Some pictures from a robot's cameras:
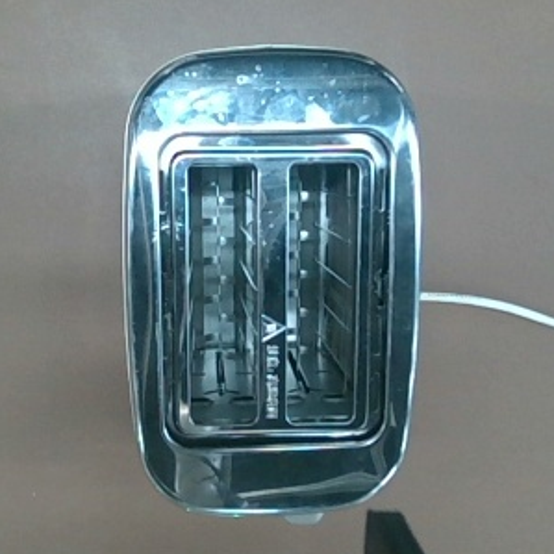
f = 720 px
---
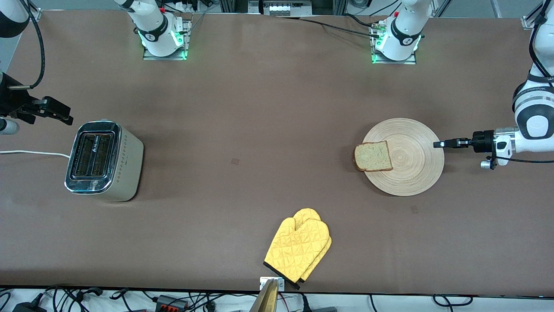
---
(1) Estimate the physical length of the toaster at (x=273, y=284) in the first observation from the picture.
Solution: 25.0 cm.
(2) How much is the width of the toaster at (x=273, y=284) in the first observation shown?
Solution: 15.7 cm.
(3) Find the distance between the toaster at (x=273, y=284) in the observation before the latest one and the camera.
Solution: 37.6 cm.
